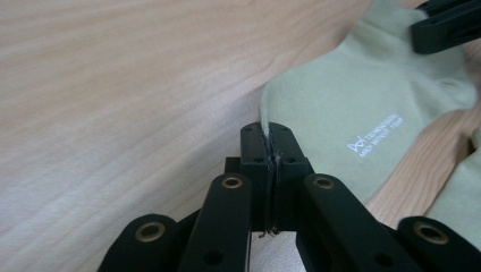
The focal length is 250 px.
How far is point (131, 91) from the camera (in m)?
0.13
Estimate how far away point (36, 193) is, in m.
0.10
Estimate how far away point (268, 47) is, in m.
0.16
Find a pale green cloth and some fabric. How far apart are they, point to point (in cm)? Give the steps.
Pale green cloth: pixel (455, 211), depth ≈ 13.7 cm
Fabric: pixel (357, 100), depth ≈ 15.0 cm
Gap in the image plane ≈ 8.1 cm
Depth gap = 15.0 - 13.7 = 1.3 cm
Total distance = √(gap in the image plane² + depth gap²) = √(8.1² + 1.3²) = 8.2 cm
